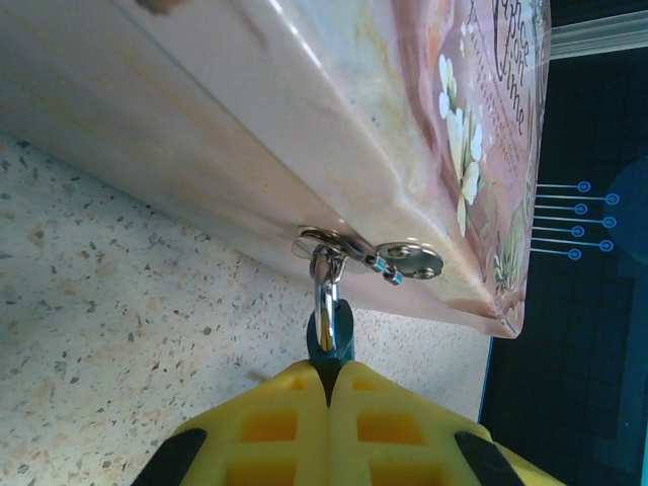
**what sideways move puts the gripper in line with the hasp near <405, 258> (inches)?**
right: 0.7 inches

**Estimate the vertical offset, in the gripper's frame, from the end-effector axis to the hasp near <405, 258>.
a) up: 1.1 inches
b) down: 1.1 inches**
a

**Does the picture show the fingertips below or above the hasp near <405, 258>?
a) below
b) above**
a

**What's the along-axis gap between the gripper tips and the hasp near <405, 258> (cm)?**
1.4 centimeters

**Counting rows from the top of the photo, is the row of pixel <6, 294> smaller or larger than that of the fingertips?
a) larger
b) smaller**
b

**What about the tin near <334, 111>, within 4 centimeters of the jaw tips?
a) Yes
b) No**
b

